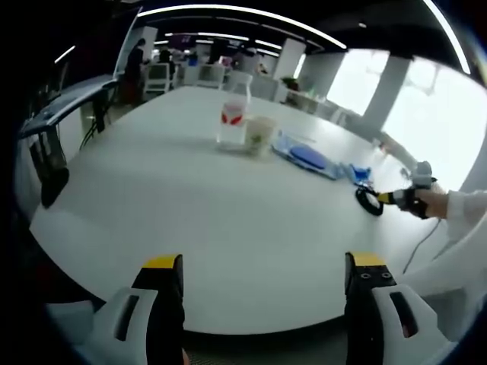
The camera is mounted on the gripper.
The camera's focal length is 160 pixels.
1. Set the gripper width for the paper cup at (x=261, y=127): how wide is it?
2.3 inches, roughly.
